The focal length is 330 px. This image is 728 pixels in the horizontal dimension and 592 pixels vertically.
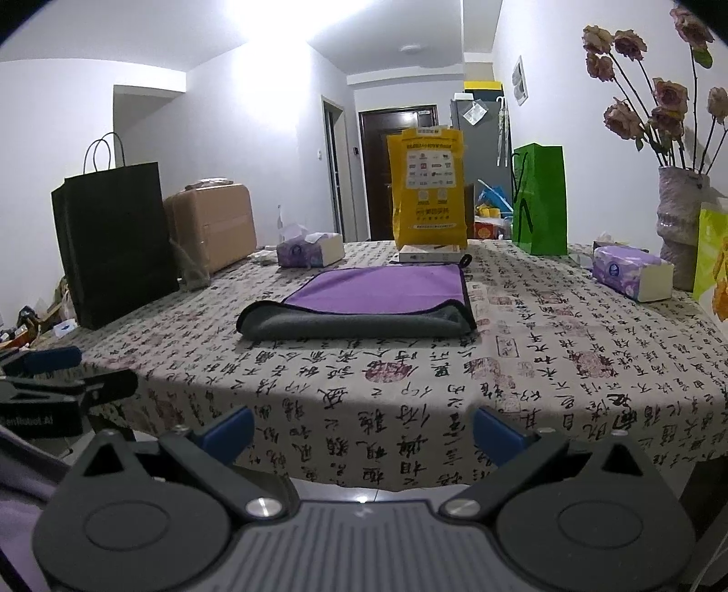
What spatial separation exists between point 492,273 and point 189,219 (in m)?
0.690

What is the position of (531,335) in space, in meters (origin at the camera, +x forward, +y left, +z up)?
(0.351, -0.189, -0.006)

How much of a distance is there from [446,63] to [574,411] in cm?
490.2

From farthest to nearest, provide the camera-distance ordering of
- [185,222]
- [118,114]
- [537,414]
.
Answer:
1. [118,114]
2. [185,222]
3. [537,414]

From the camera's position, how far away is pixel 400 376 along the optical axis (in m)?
0.308

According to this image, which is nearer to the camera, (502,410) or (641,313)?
(502,410)

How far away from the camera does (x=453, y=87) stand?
3.757 metres

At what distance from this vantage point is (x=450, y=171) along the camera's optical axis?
71.9cm

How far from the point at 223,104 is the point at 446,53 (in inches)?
108.27

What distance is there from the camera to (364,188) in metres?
4.782

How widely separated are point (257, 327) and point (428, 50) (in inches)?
173.58

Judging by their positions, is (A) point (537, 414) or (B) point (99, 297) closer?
(A) point (537, 414)

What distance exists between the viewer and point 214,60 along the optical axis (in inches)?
99.52

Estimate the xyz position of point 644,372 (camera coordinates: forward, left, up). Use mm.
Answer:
(250, -279, -42)

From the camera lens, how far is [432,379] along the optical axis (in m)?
0.298

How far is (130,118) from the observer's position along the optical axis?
2.818 m

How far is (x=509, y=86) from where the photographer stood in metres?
2.186

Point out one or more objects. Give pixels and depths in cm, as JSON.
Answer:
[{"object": "table", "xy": [364, 360], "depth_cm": 34.0}]
